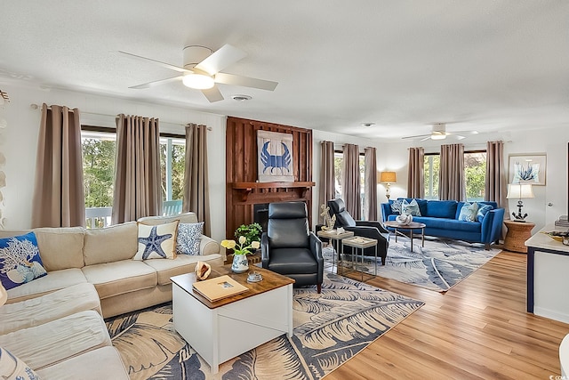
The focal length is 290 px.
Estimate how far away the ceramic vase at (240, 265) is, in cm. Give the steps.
Edge pixels: (239, 254), (239, 273)
Actual span ≈ 18.5 cm
Span in the image = 273 - 254 = 19 px
Distance from the camera = focal length * actual span / span in the image = 290 * 18.5 / 19 = 282.4 cm
